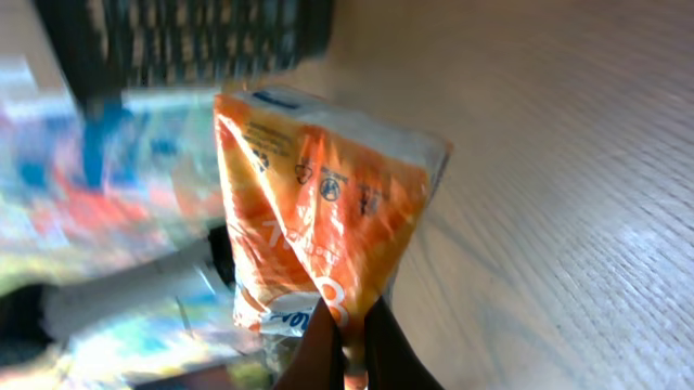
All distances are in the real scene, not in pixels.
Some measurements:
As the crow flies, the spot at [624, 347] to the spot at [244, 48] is 40.8 centimetres.
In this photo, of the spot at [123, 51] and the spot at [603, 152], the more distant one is the spot at [123, 51].
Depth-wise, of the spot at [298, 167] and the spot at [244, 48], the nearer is the spot at [298, 167].
